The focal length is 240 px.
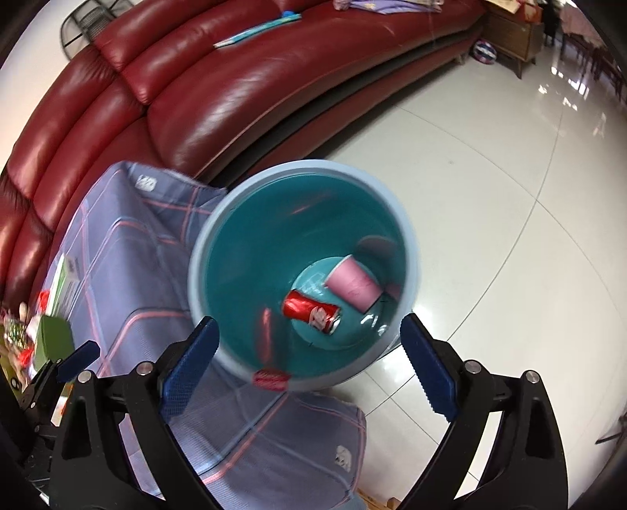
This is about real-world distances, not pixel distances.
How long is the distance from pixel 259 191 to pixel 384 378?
0.518 m

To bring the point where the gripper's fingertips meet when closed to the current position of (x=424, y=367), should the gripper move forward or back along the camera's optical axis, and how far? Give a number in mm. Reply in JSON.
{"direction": "back", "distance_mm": 48}

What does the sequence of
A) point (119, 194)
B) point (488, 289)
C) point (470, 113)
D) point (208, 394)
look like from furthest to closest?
1. point (470, 113)
2. point (488, 289)
3. point (119, 194)
4. point (208, 394)

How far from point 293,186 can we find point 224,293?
15.2cm

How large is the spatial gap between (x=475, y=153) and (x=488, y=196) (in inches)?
7.21

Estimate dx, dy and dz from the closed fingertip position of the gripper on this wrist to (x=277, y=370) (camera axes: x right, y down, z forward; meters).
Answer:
(-0.031, 0.073, 0.074)

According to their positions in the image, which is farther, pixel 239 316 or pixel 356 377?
pixel 356 377

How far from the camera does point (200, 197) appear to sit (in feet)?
1.555

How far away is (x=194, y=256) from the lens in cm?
24.7

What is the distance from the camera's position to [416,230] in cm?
62.7

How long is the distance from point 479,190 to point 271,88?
0.665 meters

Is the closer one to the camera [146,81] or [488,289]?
[488,289]

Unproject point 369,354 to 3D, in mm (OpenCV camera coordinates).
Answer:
(46, 79, 173)

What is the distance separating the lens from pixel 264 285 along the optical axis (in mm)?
371

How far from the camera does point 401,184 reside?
687 mm

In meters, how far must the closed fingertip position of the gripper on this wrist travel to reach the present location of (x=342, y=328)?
0.296

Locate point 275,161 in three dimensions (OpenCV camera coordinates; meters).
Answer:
(-0.091, -0.240, 0.599)

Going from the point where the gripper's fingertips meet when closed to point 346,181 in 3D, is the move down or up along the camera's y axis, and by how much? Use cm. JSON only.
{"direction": "up", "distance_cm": 11.2}

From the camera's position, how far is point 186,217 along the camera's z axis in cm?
47.1

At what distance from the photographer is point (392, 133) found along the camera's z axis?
2.525ft

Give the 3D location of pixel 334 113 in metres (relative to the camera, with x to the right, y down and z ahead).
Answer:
(0.068, -0.393, 0.599)

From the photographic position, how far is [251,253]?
324 millimetres

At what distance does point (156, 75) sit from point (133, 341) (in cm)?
94.9

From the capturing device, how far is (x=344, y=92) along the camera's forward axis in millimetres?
561

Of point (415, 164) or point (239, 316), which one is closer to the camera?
point (239, 316)

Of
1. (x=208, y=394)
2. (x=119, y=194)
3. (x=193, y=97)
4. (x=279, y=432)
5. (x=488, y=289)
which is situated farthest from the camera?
(x=488, y=289)

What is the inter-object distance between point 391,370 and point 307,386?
0.443 m
